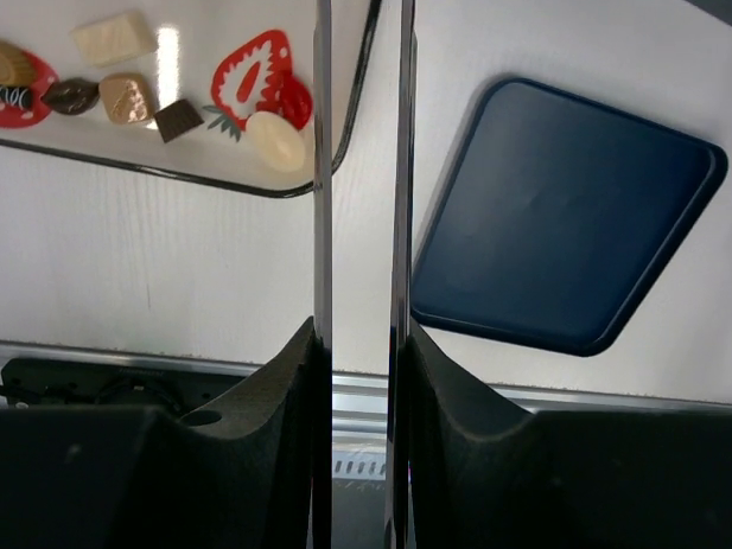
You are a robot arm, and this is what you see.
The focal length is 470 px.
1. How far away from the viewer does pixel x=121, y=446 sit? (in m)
Approximately 0.033 meters.
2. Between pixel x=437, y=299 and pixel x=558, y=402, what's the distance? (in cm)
roughly 17.3 centimeters
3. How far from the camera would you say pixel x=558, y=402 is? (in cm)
Maybe 42.9 centimeters.
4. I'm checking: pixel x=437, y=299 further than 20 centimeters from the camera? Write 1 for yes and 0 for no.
1
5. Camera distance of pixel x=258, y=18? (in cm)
Looks like 25.5 centimeters.
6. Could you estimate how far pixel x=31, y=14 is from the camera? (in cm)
Looks like 24.6 centimeters.
